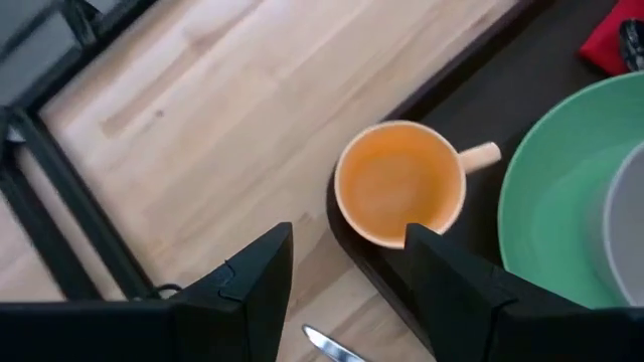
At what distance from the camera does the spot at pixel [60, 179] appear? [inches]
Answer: 14.0
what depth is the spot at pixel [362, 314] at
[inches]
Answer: 11.8
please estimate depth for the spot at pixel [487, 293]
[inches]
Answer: 2.5
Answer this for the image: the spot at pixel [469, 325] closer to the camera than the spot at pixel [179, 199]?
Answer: yes
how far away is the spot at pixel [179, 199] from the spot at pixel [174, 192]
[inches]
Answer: 0.4
